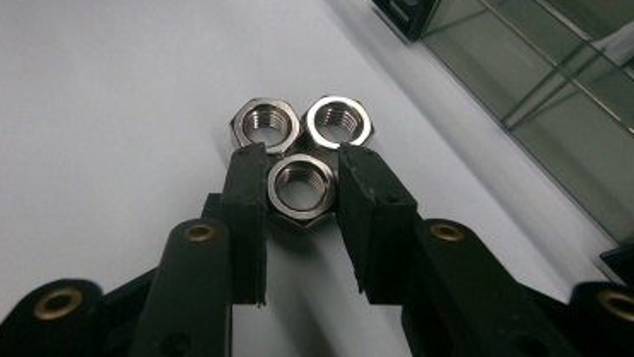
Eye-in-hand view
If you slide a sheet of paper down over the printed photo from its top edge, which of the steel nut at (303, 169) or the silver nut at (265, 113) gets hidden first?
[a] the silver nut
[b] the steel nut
[a]

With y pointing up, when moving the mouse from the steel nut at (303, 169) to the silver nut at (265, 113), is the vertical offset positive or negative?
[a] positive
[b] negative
[a]

